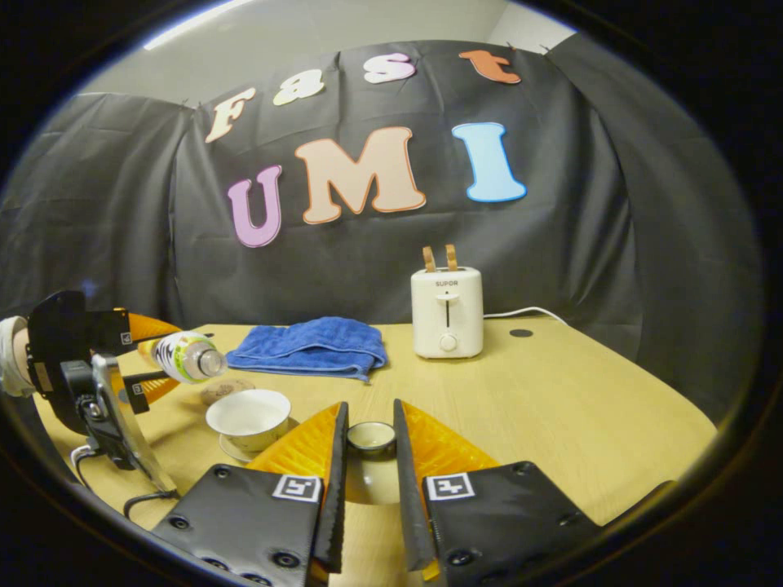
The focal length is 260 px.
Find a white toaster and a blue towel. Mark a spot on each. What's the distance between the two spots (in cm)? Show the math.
White toaster: at (447, 290), depth ≈ 41.6 cm
Blue towel: at (330, 347), depth ≈ 45.4 cm
Offset in the image plane ≈ 22.8 cm
Depth offset = 45.4 - 41.6 = 3.8 cm
Straight-line distance = √(offset in the image plane² + depth offset²) = √(22.8² + 3.8²) = 23.1 cm
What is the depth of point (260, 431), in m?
0.186
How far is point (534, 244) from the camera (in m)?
0.575
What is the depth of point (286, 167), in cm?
79.1
